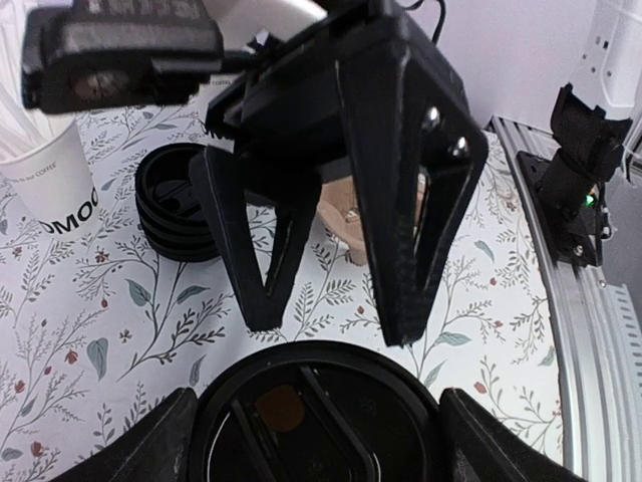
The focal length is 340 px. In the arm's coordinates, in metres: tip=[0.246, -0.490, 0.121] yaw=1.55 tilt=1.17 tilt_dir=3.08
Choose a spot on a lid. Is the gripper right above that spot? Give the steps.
Lid: pixel (308, 411)
Spot straight below the gripper: (319, 409)
Error right in the image ≈ -0.004 m
Error up in the image ≈ -0.001 m
Image right, in the arm's axes = (cos(yaw), sin(yaw)) = (cos(1.55), sin(1.55)) = (0.021, 1.000)
Image up, in the arm's axes = (-sin(yaw), cos(yaw)) = (-1.000, 0.021)
Move = error right * image right + error up * image up = -0.004 * (0.021, 1.000) + (-0.001) * (-1.000, 0.021) = (0.001, -0.004) m
New position = tip + move = (0.246, -0.490) + (0.001, -0.004) = (0.247, -0.494) m
Length of the move = sqrt(0.001^2 + (-0.004)^2) = 0.004 m
Lined up (within 0.02 m)? 0.004 < 0.02, so yes
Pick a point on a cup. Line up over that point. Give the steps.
Cup: pixel (50, 176)
Spot straight below the gripper: (319, 409)
Error right in the image ≈ -0.213 m
Error up in the image ≈ 0.156 m
Image right, in the arm's axes = (cos(yaw), sin(yaw)) = (cos(1.55), sin(1.55)) = (0.021, 1.000)
Image up, in the arm's axes = (-sin(yaw), cos(yaw)) = (-1.000, 0.021)
Move = error right * image right + error up * image up = -0.213 * (0.021, 1.000) + 0.156 * (-1.000, 0.021) = (-0.160, -0.210) m
New position = tip + move = (0.246, -0.490) + (-0.160, -0.210) = (0.086, -0.700) m
Length of the move = sqrt((-0.160)^2 + (-0.210)^2) = 0.264 m
Lined up before moving (within 0.02 m)? 0.264 >= 0.02, so no
